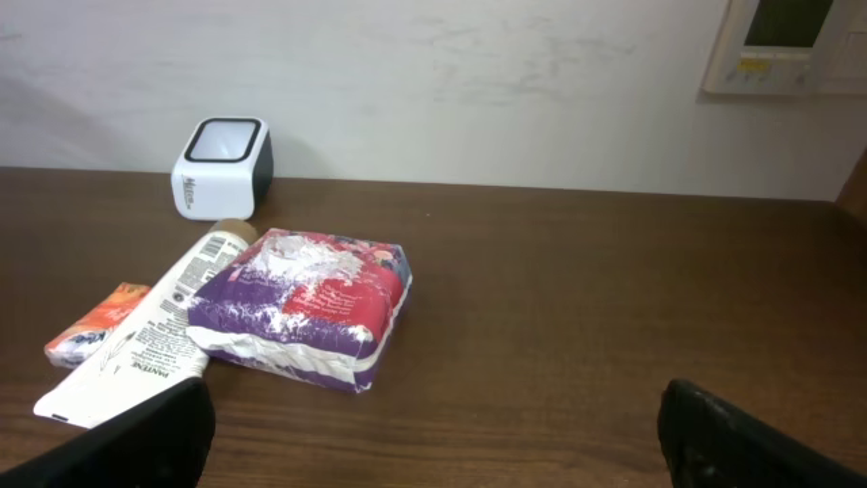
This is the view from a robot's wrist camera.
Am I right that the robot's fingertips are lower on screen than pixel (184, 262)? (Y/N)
Y

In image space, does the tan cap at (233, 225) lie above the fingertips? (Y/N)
Y

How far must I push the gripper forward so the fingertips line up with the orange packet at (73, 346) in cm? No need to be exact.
17

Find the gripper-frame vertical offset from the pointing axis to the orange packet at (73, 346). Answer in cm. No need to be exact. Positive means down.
12

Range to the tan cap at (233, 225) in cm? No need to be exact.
41

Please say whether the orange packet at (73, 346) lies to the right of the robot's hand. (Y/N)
N

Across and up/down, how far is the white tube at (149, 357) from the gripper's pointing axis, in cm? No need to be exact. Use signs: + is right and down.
(-18, 11)

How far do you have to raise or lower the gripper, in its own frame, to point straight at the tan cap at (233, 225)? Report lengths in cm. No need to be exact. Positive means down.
8

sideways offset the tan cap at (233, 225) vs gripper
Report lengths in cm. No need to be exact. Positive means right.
-18

